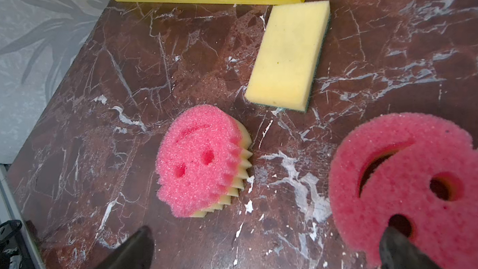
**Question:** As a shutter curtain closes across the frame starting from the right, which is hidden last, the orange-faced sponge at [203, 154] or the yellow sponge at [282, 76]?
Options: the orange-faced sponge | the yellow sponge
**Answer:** the orange-faced sponge

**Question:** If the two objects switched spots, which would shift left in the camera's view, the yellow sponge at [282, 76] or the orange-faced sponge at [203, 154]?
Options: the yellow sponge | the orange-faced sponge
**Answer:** the yellow sponge

